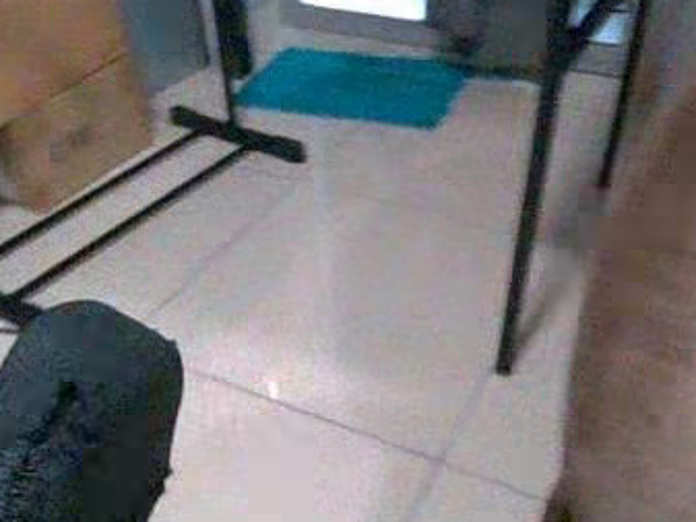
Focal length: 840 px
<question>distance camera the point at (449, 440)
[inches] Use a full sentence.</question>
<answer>Relative to the camera, the point at (449, 440) sits at a depth of 45.0 in.</answer>
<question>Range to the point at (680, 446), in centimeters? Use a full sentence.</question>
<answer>The distance between the lens and the point at (680, 446) is 49.5 cm.</answer>
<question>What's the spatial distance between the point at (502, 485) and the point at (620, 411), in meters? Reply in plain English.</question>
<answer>Straight-line distance, the point at (502, 485) to the point at (620, 411): 0.611 m.</answer>
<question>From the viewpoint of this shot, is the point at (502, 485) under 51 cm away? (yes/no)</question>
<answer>no</answer>
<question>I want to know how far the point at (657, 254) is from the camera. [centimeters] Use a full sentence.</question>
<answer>The point at (657, 254) appears at a camera distance of 49.7 cm.</answer>
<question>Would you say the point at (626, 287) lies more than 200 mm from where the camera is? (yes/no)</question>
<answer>yes</answer>
